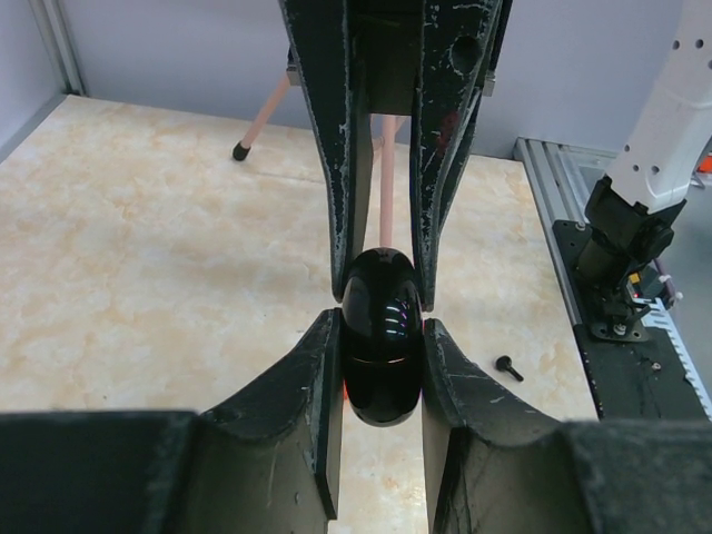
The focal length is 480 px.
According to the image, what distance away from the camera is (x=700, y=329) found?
55.2 cm

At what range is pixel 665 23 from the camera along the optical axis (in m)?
0.668

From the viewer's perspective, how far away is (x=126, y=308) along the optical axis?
489 mm

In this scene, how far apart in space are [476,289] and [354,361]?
0.457 metres

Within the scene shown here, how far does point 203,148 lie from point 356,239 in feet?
1.942

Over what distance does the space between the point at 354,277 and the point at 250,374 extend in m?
0.345

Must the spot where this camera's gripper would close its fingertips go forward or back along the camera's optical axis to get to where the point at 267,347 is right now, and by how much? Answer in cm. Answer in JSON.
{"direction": "forward", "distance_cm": 32.8}

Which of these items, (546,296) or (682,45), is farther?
(546,296)

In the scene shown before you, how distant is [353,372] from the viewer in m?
0.127

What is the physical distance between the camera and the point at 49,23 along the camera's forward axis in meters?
0.709

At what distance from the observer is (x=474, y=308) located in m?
0.540

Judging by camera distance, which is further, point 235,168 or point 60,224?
point 235,168

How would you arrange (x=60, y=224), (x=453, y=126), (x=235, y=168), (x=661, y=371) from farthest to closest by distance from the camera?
(x=235, y=168) → (x=60, y=224) → (x=661, y=371) → (x=453, y=126)

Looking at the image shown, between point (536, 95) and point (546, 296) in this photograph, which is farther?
point (536, 95)

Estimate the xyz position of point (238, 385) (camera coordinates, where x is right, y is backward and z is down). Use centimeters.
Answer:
(-10.7, -44.6, 10.9)

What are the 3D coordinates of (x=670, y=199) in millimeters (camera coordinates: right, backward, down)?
(311, -456, -67)

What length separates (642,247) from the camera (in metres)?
0.491

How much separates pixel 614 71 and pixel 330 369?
0.811m

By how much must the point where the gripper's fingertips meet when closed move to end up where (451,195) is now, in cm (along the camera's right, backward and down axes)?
(2.2, -0.2, -4.2)

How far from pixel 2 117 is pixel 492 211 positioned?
67.4cm

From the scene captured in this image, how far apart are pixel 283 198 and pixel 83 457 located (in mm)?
613

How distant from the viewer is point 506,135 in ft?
2.652

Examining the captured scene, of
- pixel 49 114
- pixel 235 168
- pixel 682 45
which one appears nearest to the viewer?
pixel 682 45

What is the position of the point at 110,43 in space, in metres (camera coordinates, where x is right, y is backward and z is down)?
(-0.368, -0.736, -0.335)

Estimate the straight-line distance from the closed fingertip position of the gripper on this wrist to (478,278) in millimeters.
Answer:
448

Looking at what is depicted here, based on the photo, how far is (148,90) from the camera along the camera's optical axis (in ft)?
2.560

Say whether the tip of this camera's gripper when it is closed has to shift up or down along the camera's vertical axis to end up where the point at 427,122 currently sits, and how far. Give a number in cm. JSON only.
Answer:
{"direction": "up", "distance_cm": 6.0}
